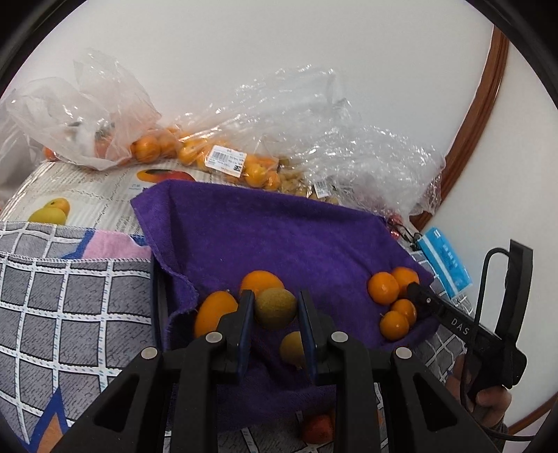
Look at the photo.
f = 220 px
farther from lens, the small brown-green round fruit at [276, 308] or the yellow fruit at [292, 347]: the yellow fruit
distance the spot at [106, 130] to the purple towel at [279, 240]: 9.1 inches
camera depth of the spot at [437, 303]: 6.4 inches
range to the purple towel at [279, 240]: 9.5 inches
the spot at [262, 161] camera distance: 12.1 inches
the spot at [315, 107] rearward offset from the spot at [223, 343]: 9.2 inches
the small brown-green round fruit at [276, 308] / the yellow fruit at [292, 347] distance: 1.8 inches
